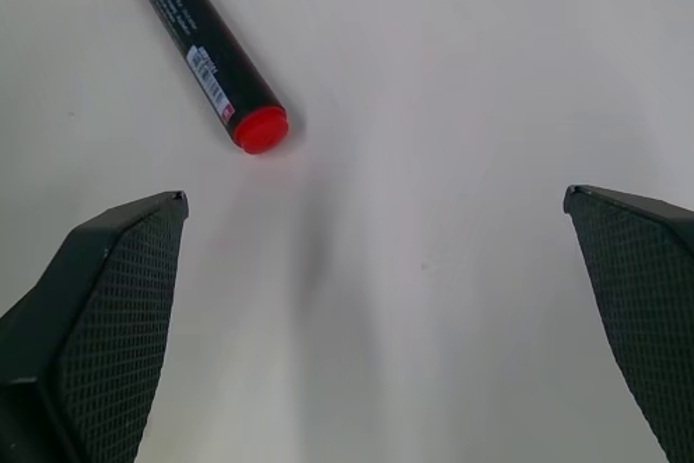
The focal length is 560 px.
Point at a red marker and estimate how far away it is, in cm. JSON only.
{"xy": [252, 115], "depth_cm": 16.7}
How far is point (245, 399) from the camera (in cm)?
14.1
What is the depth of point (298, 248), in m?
0.165
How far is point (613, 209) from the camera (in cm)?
8.7
